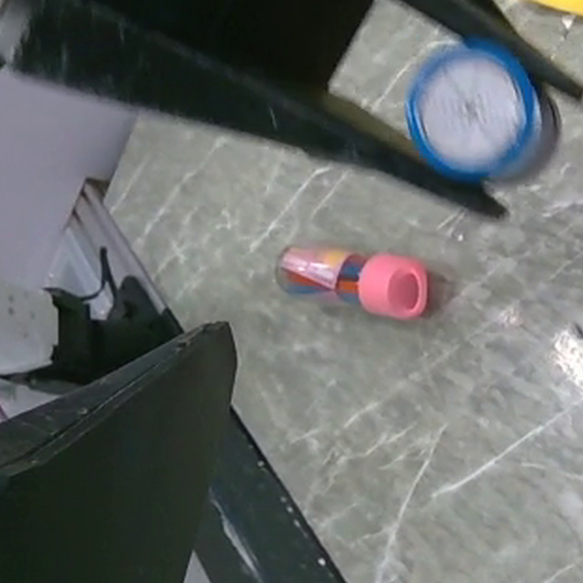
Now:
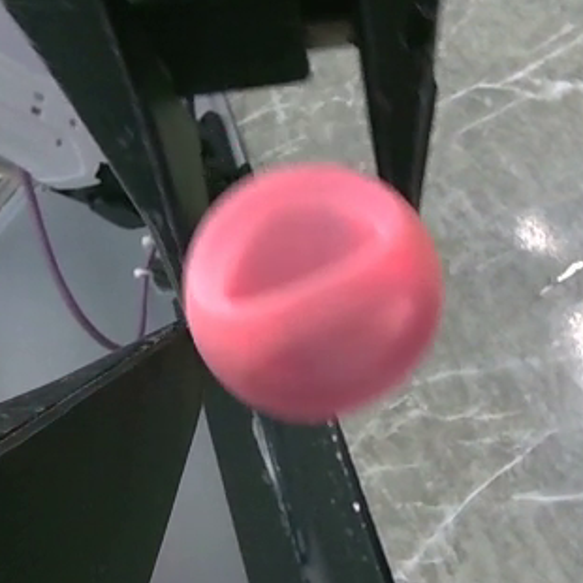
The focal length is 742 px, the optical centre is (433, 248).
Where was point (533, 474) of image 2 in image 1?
[440, 470]
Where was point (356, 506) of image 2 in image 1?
[321, 561]
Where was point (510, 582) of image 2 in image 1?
[450, 570]
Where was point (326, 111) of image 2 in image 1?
[214, 240]
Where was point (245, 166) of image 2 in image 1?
[165, 310]
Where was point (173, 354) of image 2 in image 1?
on the gripper
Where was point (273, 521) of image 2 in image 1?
out of view
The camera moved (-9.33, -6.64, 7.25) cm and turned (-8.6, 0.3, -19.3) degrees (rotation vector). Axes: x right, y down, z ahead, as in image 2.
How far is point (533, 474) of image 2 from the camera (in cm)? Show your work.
Same point in image 1: (440, 470)
Lens distortion: small
With the camera's turn undone = (440, 470) rotated by (8.6, -0.3, 19.3) degrees = (383, 345)
Disparity in x = 383 - 533 = -150 px
Pixels from centre = 383 - 433 = -50 px
Depth = (focal length * move right - pixels from centre * move ahead) / disparity = (742 * (-9.33) - (-50) * 7.25) / (-150) = (-6922.86 - (-362.5)) / (-150) = -6560.36 / (-150) = 43.7 cm
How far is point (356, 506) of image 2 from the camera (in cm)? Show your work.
Same point in image 1: (321, 561)
Lens distortion: small
With the camera's turn undone = (321, 561) rotated by (8.6, -0.3, 19.3) degrees = (247, 387)
Disparity in y = 387 - 506 = -119 px
Pixels from centre = 387 - 248 = 139 px
Depth = (focal length * move down - pixels from centre * move ahead) / disparity = (742 * (-6.64) - 139 * 7.25) / (-119) = (-4926.88 - 1007.75) / (-119) = -5934.63 / (-119) = 49.9 cm
